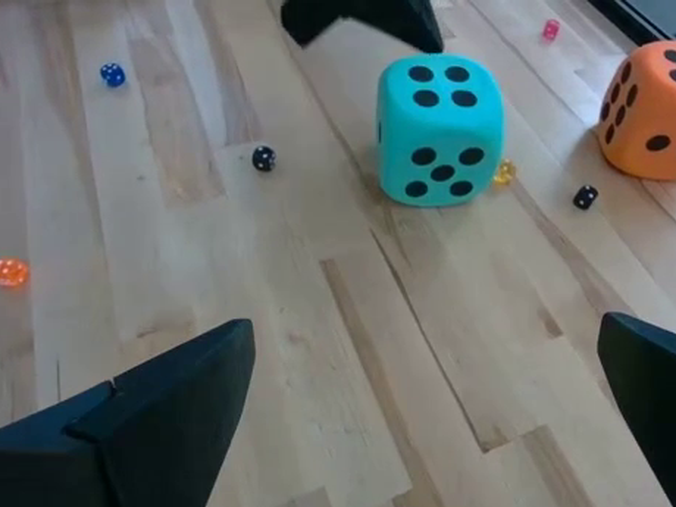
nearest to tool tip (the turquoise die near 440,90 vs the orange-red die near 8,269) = The turquoise die
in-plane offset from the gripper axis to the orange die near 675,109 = 8 in right / 2 in up
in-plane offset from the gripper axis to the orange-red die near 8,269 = 10 in left / 2 in down
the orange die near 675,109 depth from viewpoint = 13 in
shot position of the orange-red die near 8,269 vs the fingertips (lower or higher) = Higher
